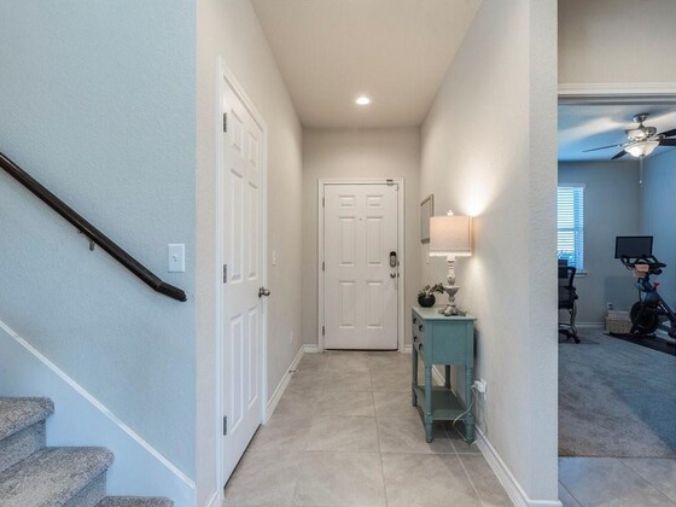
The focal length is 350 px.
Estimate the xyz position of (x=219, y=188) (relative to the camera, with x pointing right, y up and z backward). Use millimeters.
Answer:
(-555, 300, -1612)

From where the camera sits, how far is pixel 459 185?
2.57m

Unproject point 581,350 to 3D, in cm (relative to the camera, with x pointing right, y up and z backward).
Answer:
(298, -119, -422)

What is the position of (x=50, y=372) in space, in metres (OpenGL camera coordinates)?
(-1.17, -0.48, -1.41)

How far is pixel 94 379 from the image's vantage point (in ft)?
4.67

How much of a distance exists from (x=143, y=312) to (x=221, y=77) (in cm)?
112

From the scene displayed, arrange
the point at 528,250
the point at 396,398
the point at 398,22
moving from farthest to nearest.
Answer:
the point at 396,398 → the point at 398,22 → the point at 528,250

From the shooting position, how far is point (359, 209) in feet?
13.6

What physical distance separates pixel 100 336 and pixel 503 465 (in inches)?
78.2

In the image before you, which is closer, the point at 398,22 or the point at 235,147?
the point at 235,147

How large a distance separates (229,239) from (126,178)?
536 mm

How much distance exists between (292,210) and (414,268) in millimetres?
1600

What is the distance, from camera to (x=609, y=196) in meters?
5.49

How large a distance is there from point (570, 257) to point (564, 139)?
200 cm

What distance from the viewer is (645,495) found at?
64.7 inches

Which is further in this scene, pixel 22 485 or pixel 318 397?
pixel 318 397

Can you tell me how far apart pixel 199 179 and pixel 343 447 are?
1.71 m

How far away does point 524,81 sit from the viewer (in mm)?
1566

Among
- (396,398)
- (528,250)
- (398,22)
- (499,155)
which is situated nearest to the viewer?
(528,250)

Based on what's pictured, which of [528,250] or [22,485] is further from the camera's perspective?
[528,250]

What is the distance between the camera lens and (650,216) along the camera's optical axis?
17.4ft

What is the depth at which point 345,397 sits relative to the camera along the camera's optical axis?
2.79 meters

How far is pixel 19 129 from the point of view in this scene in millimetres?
1446
